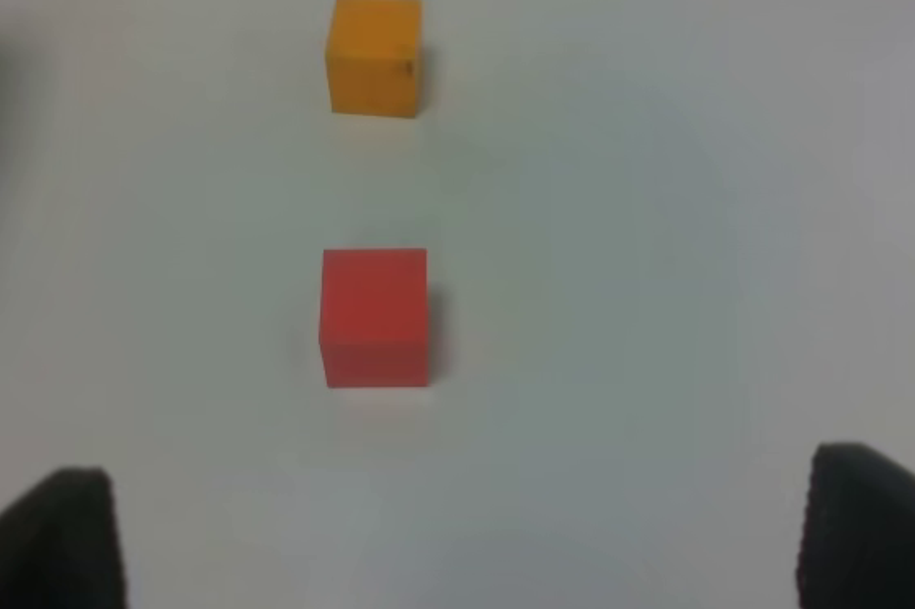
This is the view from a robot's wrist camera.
Q: how far left or right do the fingers have to go to be in line with the equally smooth yellow block located at x=373, y=56
Reply in plain English.
A: The side-to-side move that centers the gripper on the equally smooth yellow block located at x=373, y=56 is 1.2 cm to the left.
Q: how far left or right do the fingers have to go to be in line with the red block located at x=373, y=289
Reply in plain English.
A: The side-to-side move that centers the gripper on the red block located at x=373, y=289 is 1.2 cm to the left.
Q: Question for the scene: gripper goes 16 cm ahead in its facing direction — is the red block located at x=373, y=289 still beyond it?
A: yes
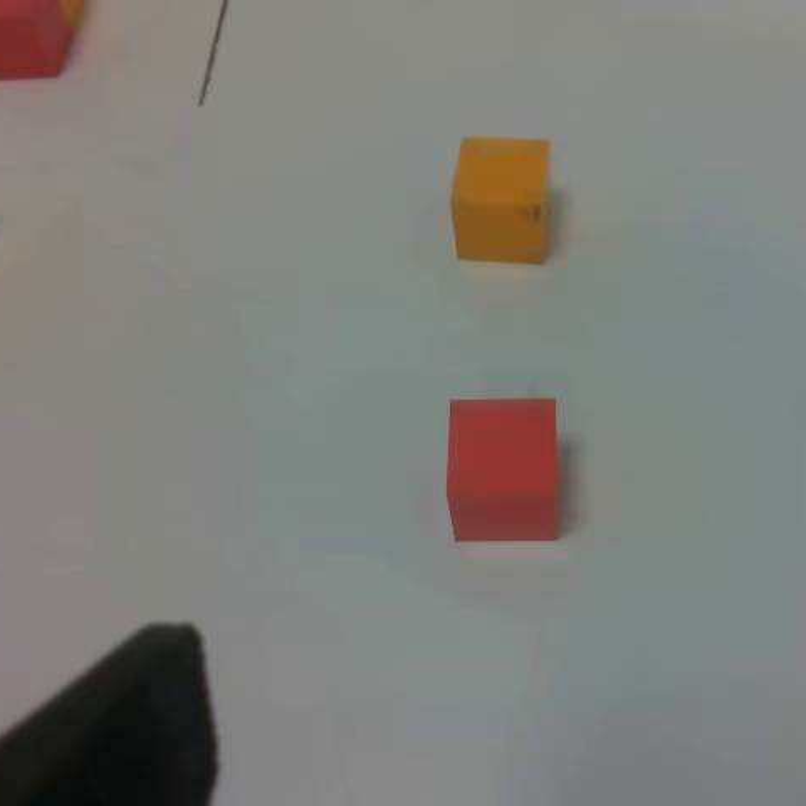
Q: Question for the scene: gripper goes 10 cm ahead in its facing direction — is the orange block located at x=501, y=180 still beyond it?
A: yes
